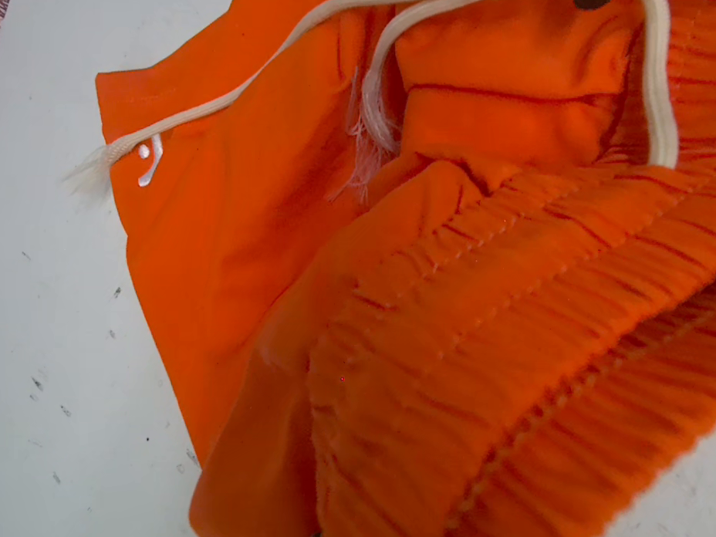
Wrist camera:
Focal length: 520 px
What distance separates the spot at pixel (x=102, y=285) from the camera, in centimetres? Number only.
32.7

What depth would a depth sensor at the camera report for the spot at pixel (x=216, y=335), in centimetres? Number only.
23.9

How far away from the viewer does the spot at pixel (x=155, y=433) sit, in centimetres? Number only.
29.1

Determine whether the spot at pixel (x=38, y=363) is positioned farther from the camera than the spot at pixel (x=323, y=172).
yes

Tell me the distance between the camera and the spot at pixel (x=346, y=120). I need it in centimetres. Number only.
20.4

